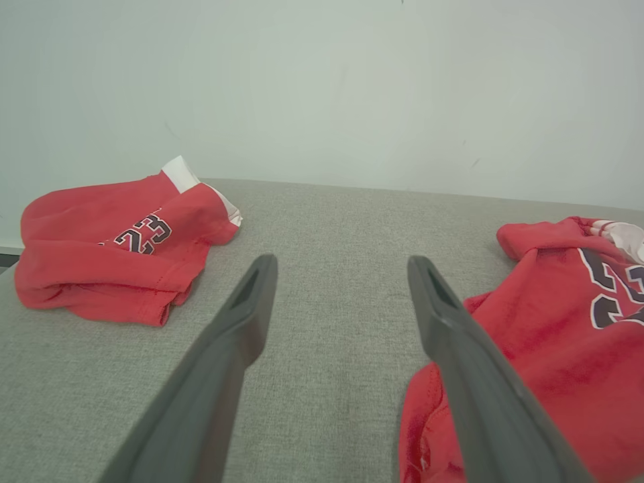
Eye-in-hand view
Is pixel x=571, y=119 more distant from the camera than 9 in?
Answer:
Yes.
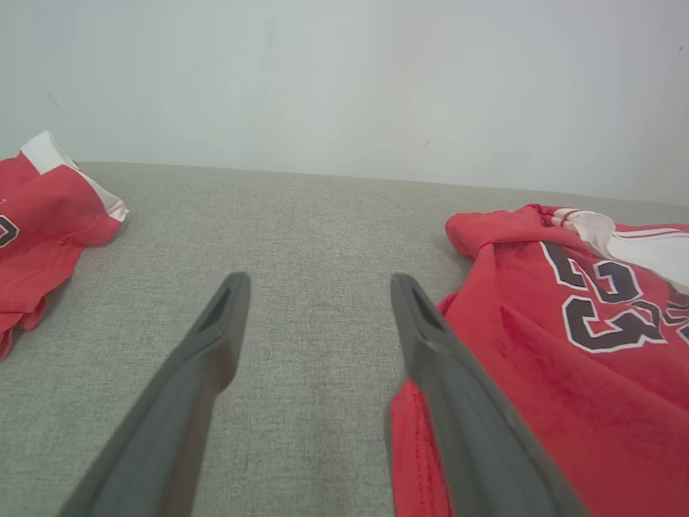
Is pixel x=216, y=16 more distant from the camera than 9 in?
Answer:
Yes.
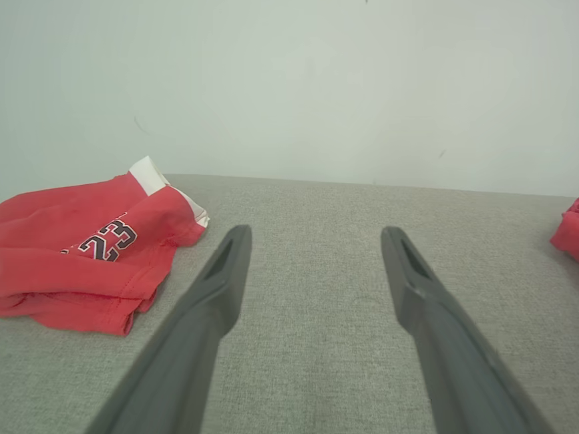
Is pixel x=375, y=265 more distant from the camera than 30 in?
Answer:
No.
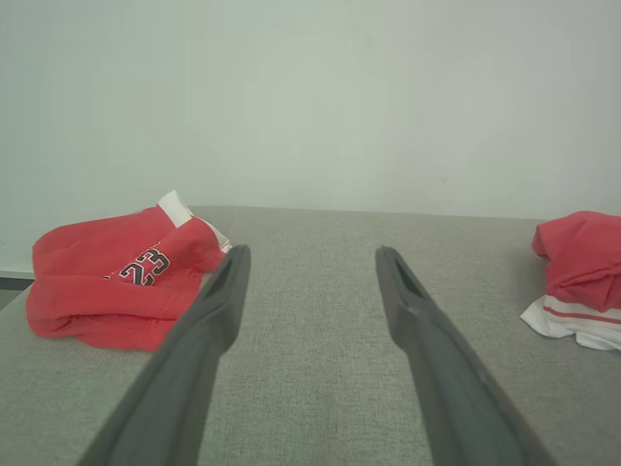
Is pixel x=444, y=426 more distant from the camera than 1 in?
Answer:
Yes.
